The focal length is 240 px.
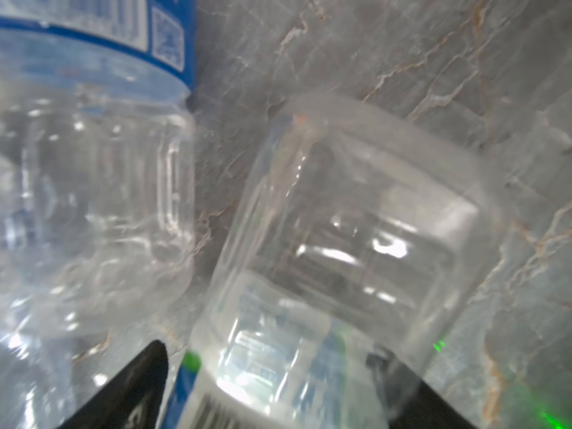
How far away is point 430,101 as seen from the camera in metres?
0.109

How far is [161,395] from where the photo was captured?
85 millimetres

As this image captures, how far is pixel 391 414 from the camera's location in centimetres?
7.9

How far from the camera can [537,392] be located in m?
0.127

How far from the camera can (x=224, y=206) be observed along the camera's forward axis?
116mm

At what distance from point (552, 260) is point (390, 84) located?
104 millimetres

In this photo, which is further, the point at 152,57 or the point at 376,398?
the point at 376,398

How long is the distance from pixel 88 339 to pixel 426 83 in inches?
8.24

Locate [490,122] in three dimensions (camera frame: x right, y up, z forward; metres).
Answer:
(0.086, 0.037, 0.110)

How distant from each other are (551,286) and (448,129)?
8.3 cm

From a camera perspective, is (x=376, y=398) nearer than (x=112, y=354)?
Yes

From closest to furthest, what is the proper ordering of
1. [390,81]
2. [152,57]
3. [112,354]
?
[152,57]
[390,81]
[112,354]

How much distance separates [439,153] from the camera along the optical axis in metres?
0.112

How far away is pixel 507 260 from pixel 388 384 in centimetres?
8.3

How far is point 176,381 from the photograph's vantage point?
3.06 inches

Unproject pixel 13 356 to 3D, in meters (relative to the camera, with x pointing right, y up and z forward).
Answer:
(-0.162, -0.079, 0.130)

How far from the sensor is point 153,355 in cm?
8.1
